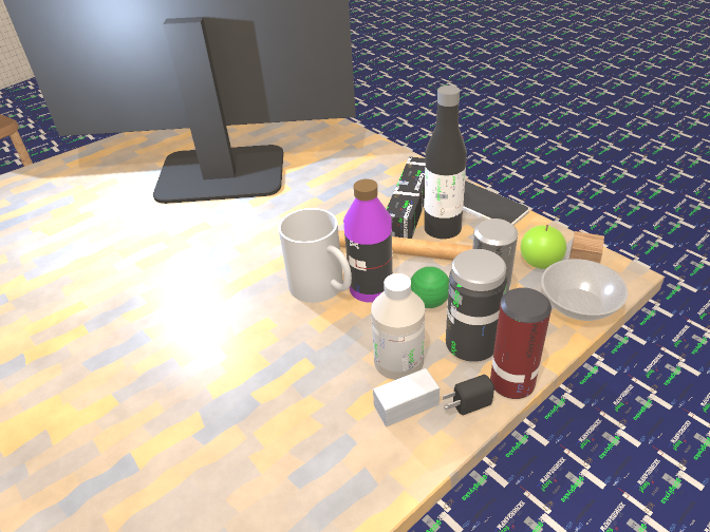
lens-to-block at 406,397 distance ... 0.660 m
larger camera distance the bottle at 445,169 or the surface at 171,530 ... The bottle at 445,169
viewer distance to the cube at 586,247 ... 0.825 m
